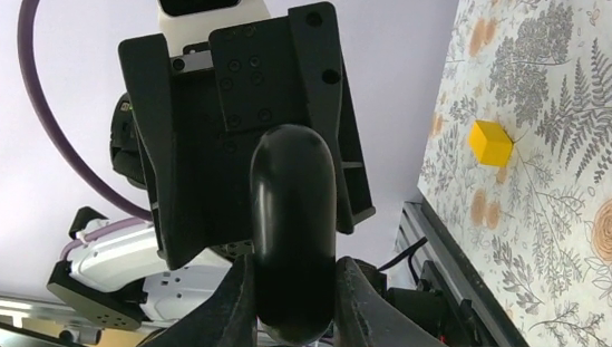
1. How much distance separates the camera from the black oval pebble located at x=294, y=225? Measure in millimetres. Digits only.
126
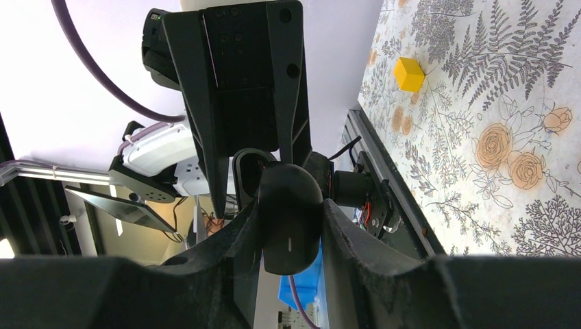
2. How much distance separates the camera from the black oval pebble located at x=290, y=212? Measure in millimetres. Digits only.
123
